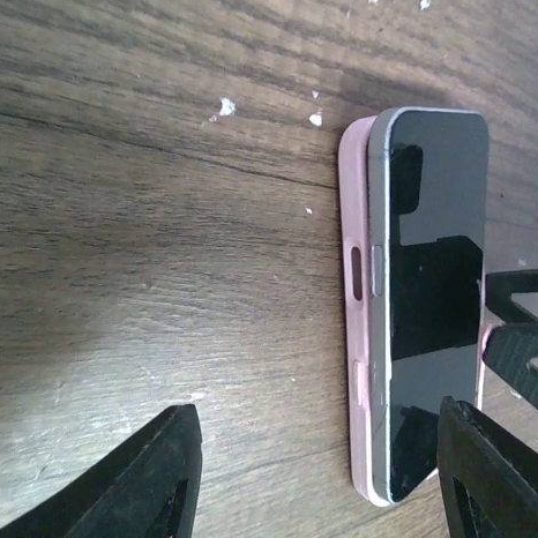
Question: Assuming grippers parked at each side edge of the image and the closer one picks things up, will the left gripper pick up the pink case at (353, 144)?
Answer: no

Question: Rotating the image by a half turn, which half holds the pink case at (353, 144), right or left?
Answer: left

